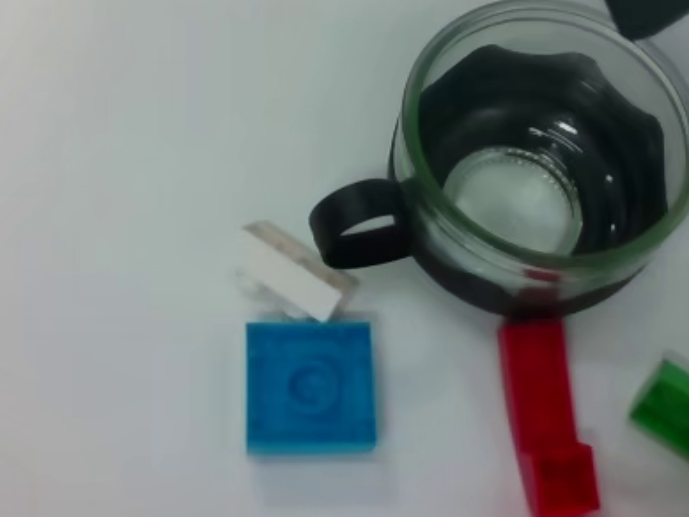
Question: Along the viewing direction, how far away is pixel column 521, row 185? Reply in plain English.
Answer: Pixel column 521, row 185 lies at roughly 31.1 cm from the camera.

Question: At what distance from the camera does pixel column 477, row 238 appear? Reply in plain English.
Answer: Relative to the camera, pixel column 477, row 238 sits at a depth of 24.9 cm.

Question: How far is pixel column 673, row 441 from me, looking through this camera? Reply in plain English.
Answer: In this image, the depth of pixel column 673, row 441 is roughly 28.2 cm.

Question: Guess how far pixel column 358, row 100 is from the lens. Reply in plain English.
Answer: The distance between the lens and pixel column 358, row 100 is 31.7 cm.

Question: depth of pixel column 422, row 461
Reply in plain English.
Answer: The camera depth at pixel column 422, row 461 is 27.9 cm.

